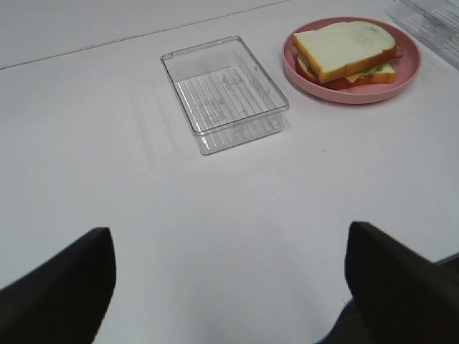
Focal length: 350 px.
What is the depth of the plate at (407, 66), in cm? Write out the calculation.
True span ≈ 20.3 cm
Edge pixels: (283, 60), (420, 60)
Apparent span = 420 - 283 = 137 px
Distance = focal length * true span / apparent span = 350 * 20.3 / 137 = 51.9 cm
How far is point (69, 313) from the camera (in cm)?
8.9
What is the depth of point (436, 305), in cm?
7.4
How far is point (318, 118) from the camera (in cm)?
51.1
